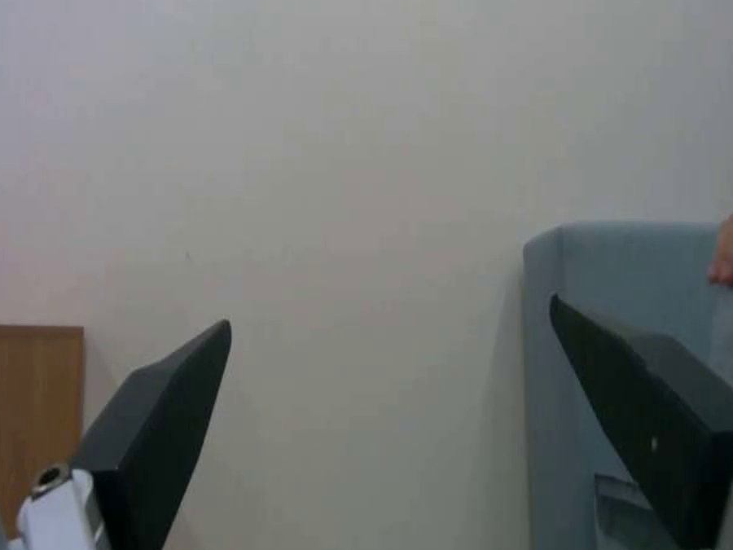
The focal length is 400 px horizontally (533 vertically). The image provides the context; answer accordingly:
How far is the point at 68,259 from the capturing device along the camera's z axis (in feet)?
2.339

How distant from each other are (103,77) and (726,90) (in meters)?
1.295

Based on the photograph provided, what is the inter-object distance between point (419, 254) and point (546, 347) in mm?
263

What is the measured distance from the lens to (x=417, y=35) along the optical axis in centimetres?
80.1

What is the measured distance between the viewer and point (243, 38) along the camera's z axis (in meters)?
0.761

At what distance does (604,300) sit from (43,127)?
101.2 cm

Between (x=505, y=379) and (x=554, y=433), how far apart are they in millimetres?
141

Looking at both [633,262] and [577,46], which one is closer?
[633,262]

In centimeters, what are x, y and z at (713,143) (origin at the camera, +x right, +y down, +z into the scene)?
(76.0, -21.7, 87.0)

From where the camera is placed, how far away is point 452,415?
0.789 metres

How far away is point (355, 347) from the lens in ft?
2.525

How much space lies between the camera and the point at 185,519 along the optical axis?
0.716 metres

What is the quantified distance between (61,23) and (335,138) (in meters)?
0.532

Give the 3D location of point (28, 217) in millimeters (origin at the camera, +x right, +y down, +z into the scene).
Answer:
(-621, -78, 708)

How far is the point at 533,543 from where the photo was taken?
30.39 inches

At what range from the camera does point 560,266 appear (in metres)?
0.645

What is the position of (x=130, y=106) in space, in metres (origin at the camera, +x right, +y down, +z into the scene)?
(-0.444, -0.239, 0.734)

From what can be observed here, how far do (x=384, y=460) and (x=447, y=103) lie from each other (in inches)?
21.63

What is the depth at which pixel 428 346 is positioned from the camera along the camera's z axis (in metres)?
0.787

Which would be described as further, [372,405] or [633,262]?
[372,405]

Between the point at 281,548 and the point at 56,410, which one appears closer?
the point at 56,410
